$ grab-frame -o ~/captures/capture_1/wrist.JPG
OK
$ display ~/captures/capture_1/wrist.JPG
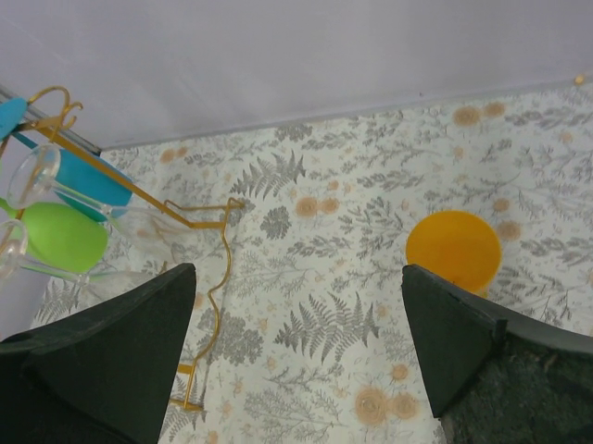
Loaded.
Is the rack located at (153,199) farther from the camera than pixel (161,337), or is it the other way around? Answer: the rack located at (153,199)
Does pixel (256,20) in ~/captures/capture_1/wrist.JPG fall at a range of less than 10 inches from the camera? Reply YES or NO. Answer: NO
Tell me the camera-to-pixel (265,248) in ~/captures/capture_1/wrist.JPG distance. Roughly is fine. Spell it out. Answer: twenty-four inches
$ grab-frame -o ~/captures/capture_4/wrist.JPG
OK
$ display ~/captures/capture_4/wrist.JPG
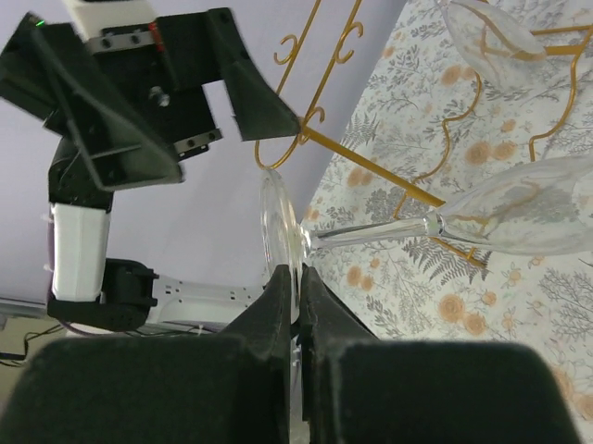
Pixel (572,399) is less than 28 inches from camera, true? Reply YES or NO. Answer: YES
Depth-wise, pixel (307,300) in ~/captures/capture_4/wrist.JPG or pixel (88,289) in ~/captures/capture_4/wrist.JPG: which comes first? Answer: pixel (307,300) in ~/captures/capture_4/wrist.JPG
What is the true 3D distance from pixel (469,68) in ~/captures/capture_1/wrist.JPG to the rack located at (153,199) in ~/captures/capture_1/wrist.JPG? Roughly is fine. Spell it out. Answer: twenty-one inches
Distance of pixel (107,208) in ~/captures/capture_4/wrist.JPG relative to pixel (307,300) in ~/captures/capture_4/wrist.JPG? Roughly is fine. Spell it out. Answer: fourteen inches
